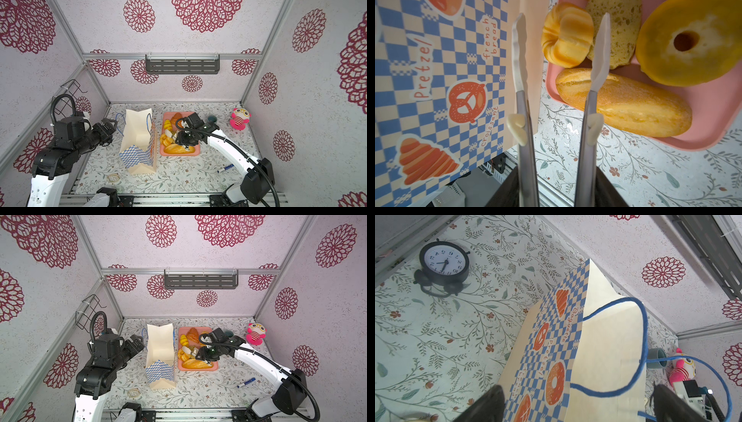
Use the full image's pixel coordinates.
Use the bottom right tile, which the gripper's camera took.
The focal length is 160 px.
**Find the gripper displacement, left-right and up-down in the camera view, that aligns it with the black clock at [444, 262].**
Slide 0.296 meters left and 0.005 meters up.

**How much further along its pointing direction must the tool tip go to reach the level of the black clock at [444, 262]?**
Approximately 0.295 meters.

